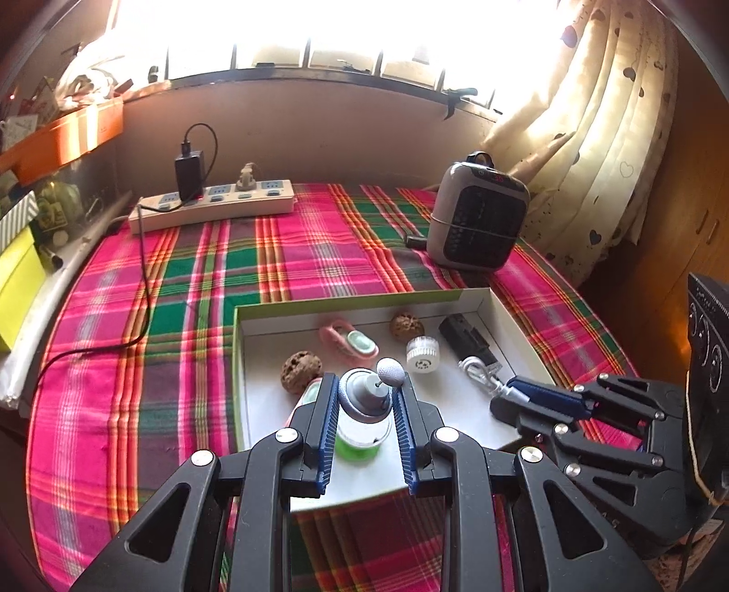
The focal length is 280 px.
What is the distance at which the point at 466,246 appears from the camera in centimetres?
31.1

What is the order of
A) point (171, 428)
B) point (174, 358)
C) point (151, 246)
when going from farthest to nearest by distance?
point (151, 246), point (174, 358), point (171, 428)

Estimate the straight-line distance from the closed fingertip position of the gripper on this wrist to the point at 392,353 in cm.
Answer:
10.5

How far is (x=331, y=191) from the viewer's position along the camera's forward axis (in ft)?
1.493

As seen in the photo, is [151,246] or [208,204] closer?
[151,246]

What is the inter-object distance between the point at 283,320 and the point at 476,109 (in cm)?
61.4

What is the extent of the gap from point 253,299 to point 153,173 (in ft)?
1.426

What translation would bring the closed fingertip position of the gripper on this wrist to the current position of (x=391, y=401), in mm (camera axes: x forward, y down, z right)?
(-20, 3, 11)

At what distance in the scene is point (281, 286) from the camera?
0.875 feet

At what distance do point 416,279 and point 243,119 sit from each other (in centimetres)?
43.3

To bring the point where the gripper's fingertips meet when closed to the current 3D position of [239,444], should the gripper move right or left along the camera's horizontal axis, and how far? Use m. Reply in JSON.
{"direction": "left", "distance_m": 0.066}

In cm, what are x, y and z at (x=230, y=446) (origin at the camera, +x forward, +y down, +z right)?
(15.5, 9.1, -8.9)

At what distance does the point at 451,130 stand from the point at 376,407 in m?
0.608

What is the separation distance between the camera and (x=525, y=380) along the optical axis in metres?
0.150

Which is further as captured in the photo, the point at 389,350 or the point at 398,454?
the point at 389,350

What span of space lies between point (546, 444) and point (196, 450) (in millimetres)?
210

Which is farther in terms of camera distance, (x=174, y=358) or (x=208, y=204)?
(x=208, y=204)

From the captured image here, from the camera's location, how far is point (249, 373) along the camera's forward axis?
19.5 cm

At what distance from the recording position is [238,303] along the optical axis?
242 millimetres

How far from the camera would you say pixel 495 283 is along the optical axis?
0.338 m

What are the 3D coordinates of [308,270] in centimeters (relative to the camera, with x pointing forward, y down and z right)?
(29.1, -4.2, -5.9)

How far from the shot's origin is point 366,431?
150 millimetres

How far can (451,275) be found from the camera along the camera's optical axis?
1.088 feet

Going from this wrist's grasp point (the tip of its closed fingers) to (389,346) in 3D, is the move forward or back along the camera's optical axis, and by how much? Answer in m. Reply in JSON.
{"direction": "forward", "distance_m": 0.107}

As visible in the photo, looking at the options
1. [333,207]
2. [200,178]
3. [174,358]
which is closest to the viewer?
[174,358]

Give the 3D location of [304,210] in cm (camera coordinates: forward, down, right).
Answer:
(38.9, -14.7, -8.9)

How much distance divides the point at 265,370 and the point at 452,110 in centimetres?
59.1
